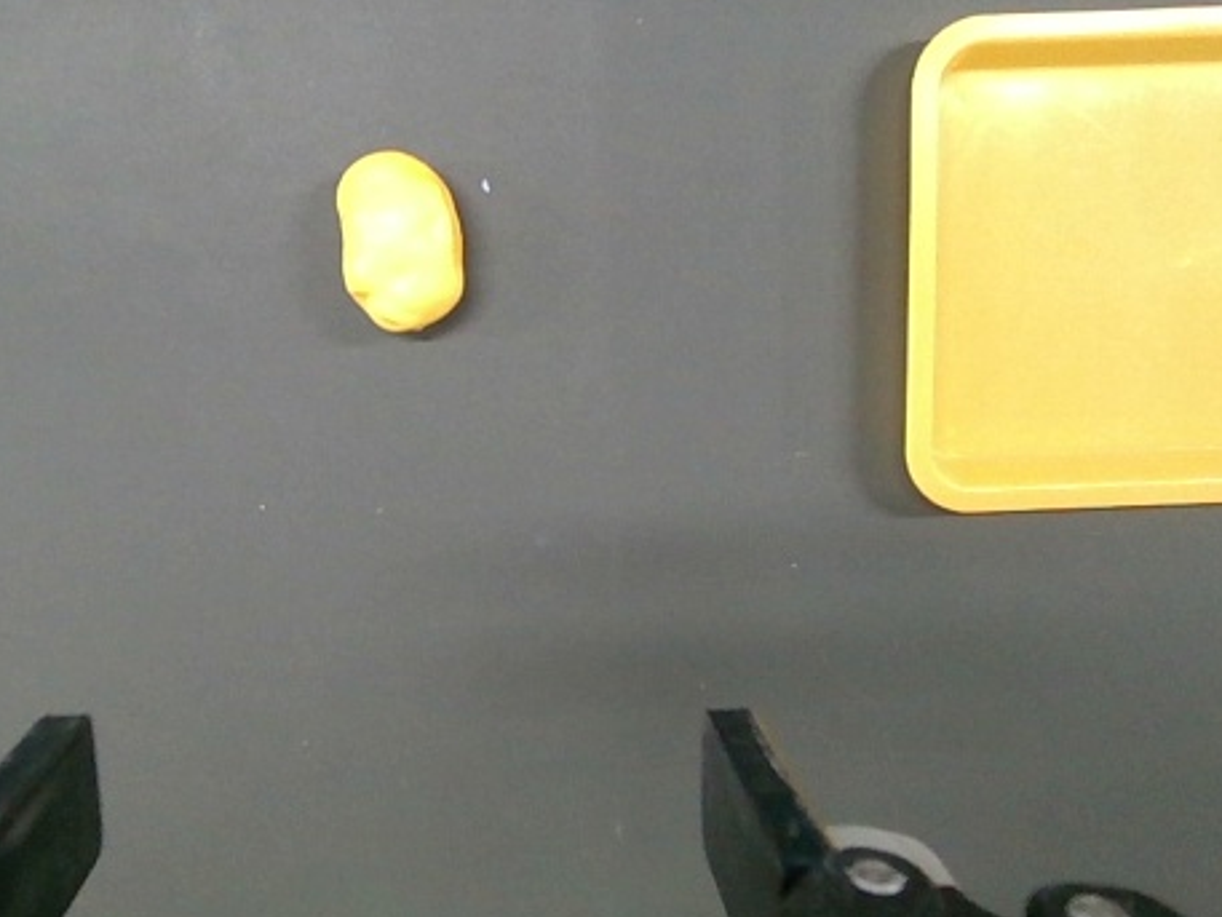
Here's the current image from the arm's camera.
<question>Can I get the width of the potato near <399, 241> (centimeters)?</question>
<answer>6.4 cm.</answer>
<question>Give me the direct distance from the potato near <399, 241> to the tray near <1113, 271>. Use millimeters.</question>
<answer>396 mm.</answer>
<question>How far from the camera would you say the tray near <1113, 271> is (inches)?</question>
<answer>22.5 in.</answer>
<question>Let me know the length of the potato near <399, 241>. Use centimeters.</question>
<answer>9.4 cm.</answer>
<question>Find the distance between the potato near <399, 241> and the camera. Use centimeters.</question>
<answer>52.7 cm.</answer>
